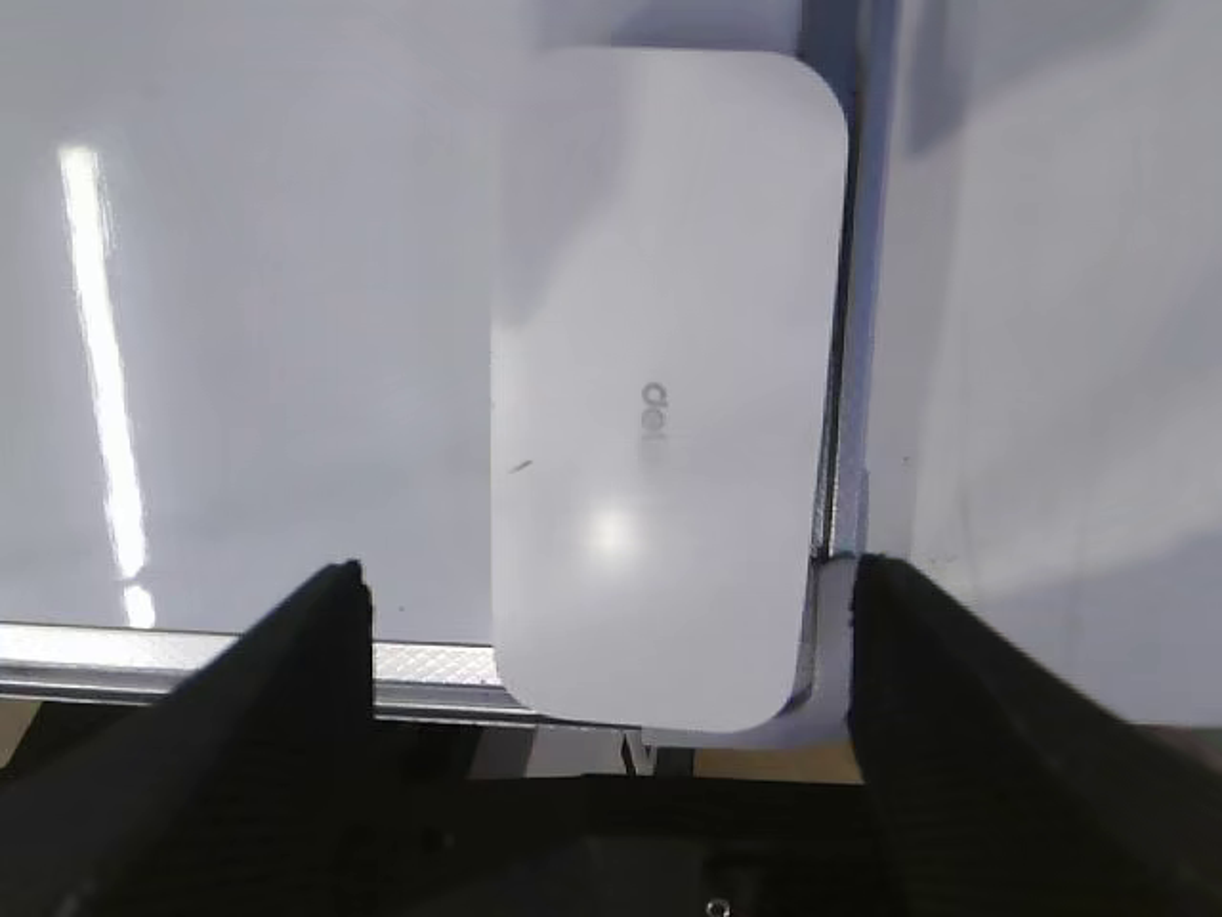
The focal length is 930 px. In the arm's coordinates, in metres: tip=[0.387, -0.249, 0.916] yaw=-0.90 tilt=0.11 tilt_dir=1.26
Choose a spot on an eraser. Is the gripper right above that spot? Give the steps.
Eraser: pixel (659, 383)
Where the gripper would land: (620, 464)
Error right in the picture ≈ 0.007 m
Error up in the picture ≈ 0.016 m
Picture right, in the arm's axes = (cos(yaw), sin(yaw)) = (cos(-0.90), sin(-0.90)) = (0.622, -0.783)
Picture up, in the arm's axes = (-sin(yaw), cos(yaw)) = (0.783, 0.622)
Move = error right * picture right + error up * picture up = 0.007 * (0.622, -0.783) + 0.016 * (0.783, 0.622) = (0.017, 0.004) m
Target = tip + move = (0.387, -0.249) + (0.017, 0.004) = (0.404, -0.245) m
Length of the move = sqrt(0.017^2 + 0.004^2) = 0.017 m
Lined up (within 0.02 m)? 0.017 < 0.02, so yes
